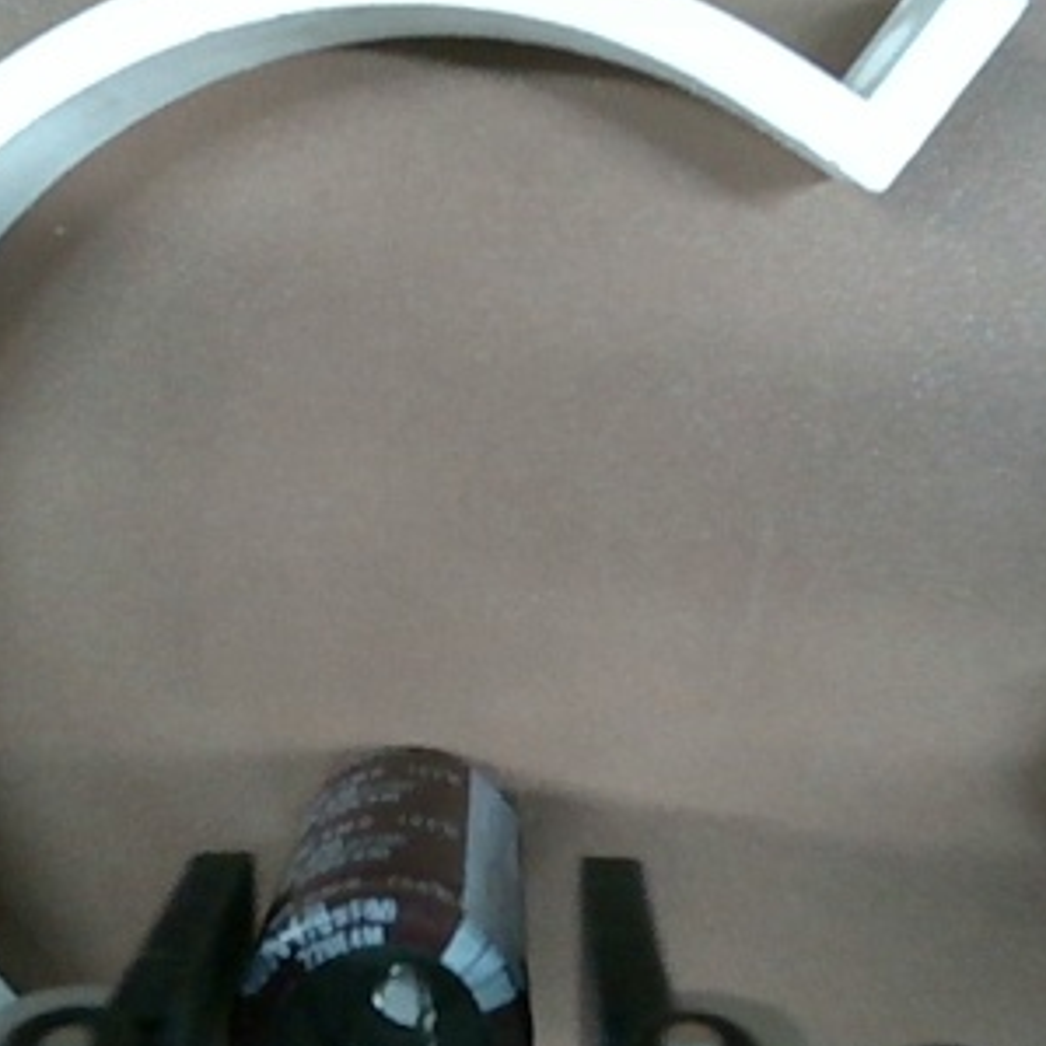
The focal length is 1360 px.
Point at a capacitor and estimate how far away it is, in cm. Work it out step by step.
Position in the image: (383, 1023)
Endpoints: (250, 962), (523, 962)
Span in pixels = 523 − 250 = 273 px
True span ≈ 2.7 cm
Depth = focal length × true span / span in pixels = 1360 × 2.7 / 273 = 13.5 cm
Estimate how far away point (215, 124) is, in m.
0.166
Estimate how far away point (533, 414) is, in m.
0.171
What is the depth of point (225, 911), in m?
0.148
